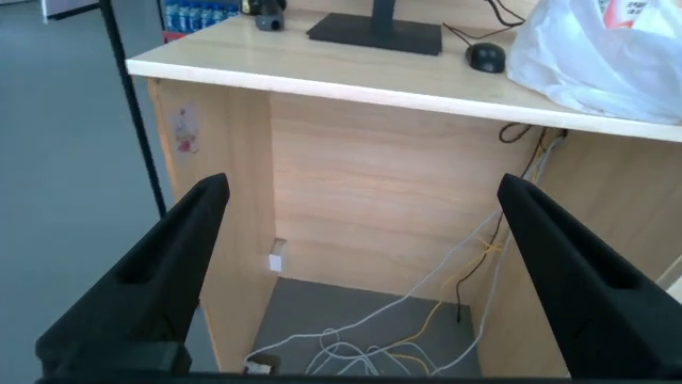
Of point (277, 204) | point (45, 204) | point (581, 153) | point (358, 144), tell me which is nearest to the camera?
point (581, 153)

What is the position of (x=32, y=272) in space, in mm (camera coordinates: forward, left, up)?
(1436, 1247, -293)

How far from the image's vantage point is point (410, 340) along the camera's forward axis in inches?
43.40

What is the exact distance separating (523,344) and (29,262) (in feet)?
6.173

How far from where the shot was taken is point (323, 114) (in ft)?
2.891

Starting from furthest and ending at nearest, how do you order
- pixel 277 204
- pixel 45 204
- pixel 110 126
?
pixel 110 126 > pixel 45 204 > pixel 277 204

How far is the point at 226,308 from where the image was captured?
0.828 m

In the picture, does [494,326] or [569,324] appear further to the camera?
[494,326]

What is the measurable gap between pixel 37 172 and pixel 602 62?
2374 mm

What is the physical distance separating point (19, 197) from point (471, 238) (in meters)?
2.086

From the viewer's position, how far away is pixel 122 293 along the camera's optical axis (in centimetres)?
7.6

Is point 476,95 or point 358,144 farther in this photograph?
point 358,144

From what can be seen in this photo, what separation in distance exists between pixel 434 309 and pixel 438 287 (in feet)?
0.247

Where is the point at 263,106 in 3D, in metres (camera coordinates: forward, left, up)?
(0.843, 0.179, 0.226)

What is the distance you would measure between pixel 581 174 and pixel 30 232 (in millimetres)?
2107

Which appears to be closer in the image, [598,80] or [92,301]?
[92,301]

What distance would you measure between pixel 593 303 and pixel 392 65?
1.504 ft

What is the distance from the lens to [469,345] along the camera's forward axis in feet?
3.604

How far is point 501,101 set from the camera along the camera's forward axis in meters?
0.412

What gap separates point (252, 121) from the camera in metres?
0.787

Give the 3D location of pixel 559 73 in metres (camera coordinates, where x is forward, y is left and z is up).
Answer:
(0.422, -0.271, 0.155)

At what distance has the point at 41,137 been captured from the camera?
204.1 centimetres

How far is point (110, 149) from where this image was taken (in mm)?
1958
